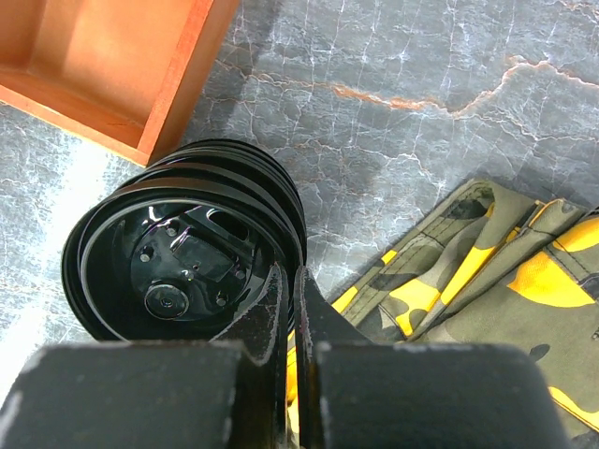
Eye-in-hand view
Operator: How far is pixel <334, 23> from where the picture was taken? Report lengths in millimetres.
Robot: 196 mm
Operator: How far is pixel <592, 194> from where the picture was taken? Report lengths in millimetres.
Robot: 232 mm
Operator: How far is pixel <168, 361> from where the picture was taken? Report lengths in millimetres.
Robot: 33 mm
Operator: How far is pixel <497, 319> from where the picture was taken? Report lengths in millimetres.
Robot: 211 mm
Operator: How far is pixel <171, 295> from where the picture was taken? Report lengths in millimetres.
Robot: 156 mm
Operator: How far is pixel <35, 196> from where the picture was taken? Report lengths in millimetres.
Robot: 221 mm
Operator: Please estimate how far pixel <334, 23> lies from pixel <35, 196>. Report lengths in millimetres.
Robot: 204 mm
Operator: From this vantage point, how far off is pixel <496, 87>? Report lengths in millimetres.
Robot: 210 mm
